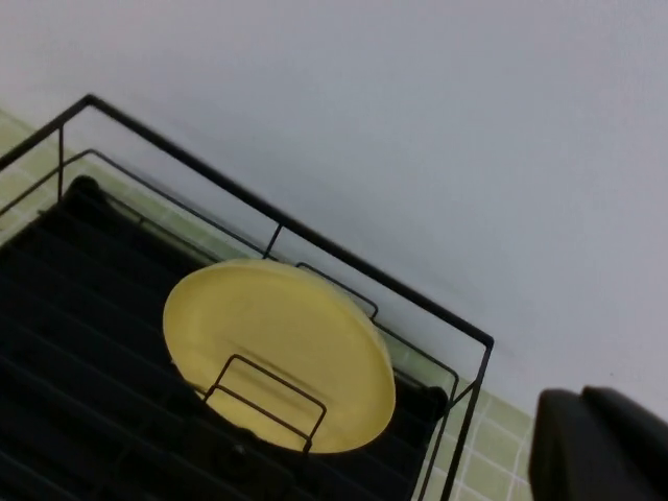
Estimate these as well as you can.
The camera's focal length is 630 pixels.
* **estimated depth of the rack near x=63, y=314 (millimetres):** 513
* **camera-to-point at x=238, y=20 distance (millimetres):** 426
* **more distant: the point at x=70, y=196 or the point at x=616, y=133:** point at x=70, y=196
